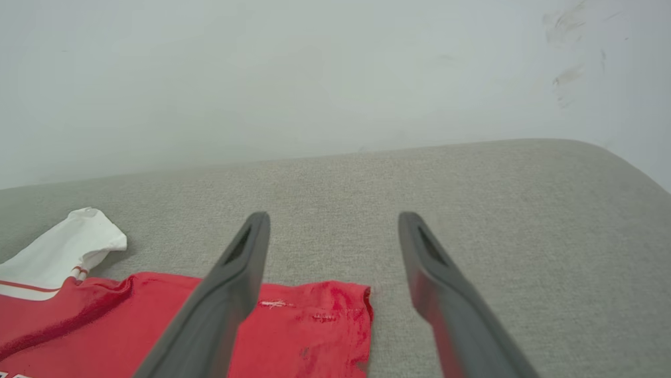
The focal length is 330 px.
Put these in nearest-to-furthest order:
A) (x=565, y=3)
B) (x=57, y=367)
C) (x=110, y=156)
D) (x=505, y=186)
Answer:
(x=57, y=367)
(x=505, y=186)
(x=565, y=3)
(x=110, y=156)

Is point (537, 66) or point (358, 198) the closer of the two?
point (358, 198)

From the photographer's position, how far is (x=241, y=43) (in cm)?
53.8

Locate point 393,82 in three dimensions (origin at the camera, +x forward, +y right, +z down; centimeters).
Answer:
(56.4, 10.0, -18.3)

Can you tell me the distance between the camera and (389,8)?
0.504 meters

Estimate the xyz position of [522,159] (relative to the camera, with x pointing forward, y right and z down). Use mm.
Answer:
(392, 225, -36)

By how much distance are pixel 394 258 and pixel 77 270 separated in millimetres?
287

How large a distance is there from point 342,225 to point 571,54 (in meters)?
0.498

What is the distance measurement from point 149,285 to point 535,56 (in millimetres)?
627

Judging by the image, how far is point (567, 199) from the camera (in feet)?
1.055

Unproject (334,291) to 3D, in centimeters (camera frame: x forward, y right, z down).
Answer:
(23.8, -0.1, 7.7)

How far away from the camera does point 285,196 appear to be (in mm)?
371

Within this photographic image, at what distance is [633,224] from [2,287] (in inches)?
23.64

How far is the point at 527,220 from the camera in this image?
300mm

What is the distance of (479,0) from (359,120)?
10.14 inches

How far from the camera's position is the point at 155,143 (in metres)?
0.655

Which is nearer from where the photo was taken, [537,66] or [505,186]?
[505,186]

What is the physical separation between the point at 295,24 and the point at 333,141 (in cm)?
21.0

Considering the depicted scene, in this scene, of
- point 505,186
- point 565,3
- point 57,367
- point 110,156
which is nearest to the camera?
point 57,367

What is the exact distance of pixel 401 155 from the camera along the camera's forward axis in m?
0.439

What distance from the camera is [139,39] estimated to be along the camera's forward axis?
21.33 inches

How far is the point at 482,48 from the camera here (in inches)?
20.81

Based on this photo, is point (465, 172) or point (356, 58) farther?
point (356, 58)
